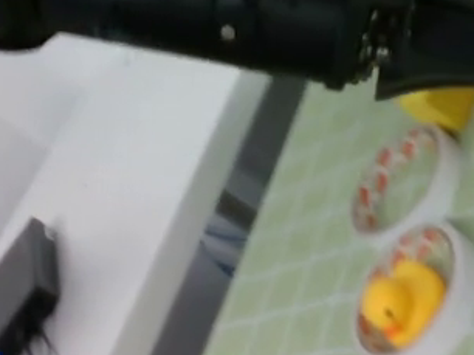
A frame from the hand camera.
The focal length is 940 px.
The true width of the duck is 44 mm.
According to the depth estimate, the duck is 514 mm from the camera.
